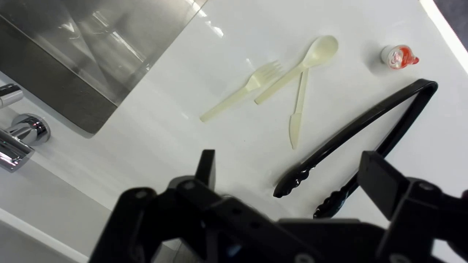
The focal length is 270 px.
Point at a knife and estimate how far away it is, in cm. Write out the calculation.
Location: (294, 121)
Opposite edges: (291, 145), (303, 71)
Apparent size = sqrt((303 - 291)^2 + (145 - 71)^2) = 75 px
Actual size: about 12.3 cm
Depth = focal length * actual size / apparent size = 270 * 12.3 / 75 = 44.3 cm
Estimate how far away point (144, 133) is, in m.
0.437
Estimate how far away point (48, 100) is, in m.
0.418
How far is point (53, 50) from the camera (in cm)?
39.5
